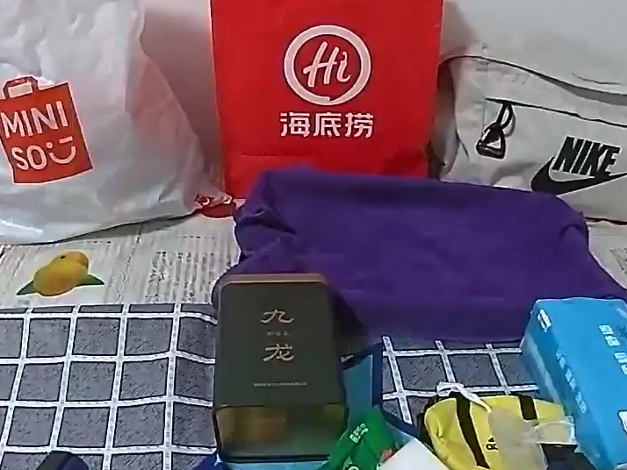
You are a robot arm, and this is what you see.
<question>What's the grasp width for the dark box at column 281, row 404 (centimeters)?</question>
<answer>The dark box at column 281, row 404: about 7.7 centimeters.</answer>
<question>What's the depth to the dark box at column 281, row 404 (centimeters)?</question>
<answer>Its depth is about 30.7 centimeters.</answer>
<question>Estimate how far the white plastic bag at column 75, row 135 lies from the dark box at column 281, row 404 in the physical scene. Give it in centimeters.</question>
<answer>About 30.9 centimeters, straight-line.</answer>
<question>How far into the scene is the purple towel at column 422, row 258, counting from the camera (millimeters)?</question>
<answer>The camera is 514 millimeters from the purple towel at column 422, row 258.</answer>
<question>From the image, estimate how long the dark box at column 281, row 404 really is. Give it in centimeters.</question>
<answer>Somewhere around 13.1 centimeters.</answer>
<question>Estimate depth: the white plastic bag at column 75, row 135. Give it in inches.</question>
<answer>It's 16.9 inches away.</answer>
